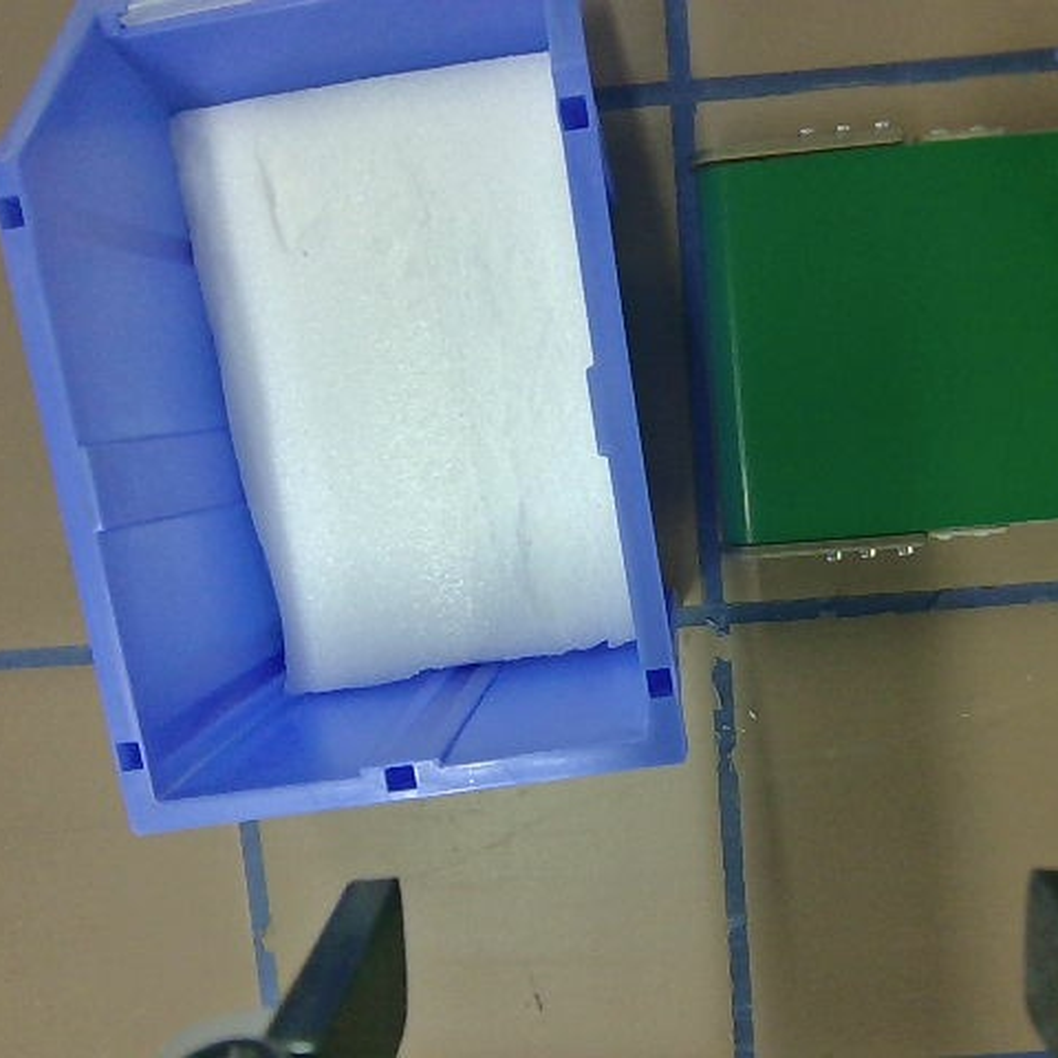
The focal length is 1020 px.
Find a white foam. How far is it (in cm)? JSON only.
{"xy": [384, 236], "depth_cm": 43.9}
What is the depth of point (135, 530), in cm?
37.5
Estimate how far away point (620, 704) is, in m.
0.392
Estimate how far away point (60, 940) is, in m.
0.525
